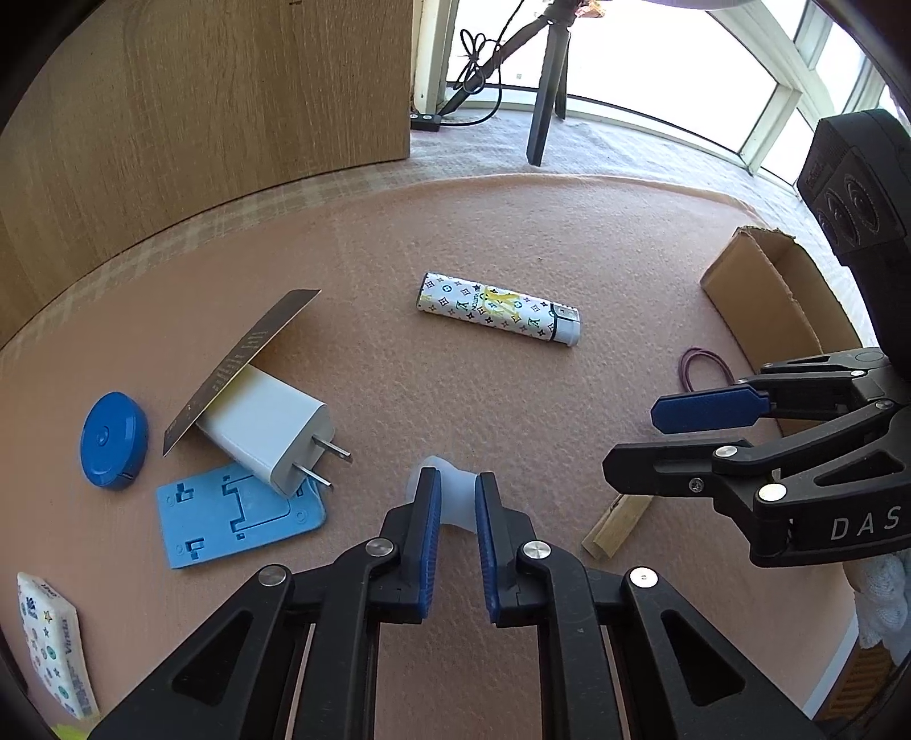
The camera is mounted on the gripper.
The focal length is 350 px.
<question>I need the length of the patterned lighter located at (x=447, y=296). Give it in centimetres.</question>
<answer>8 cm, roughly.</answer>
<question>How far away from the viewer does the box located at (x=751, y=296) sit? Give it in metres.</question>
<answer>I'd say 0.17 m.</answer>
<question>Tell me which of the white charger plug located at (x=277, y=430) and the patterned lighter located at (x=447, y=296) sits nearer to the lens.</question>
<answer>It's the white charger plug.</answer>
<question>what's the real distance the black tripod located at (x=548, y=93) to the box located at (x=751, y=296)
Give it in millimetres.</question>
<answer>Somewhere around 238 mm.</answer>
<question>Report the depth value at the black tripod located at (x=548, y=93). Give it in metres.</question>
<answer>It's roughly 0.22 m from the lens.</answer>
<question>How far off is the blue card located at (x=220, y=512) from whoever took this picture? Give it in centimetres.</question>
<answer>Depth: 11 cm.</answer>
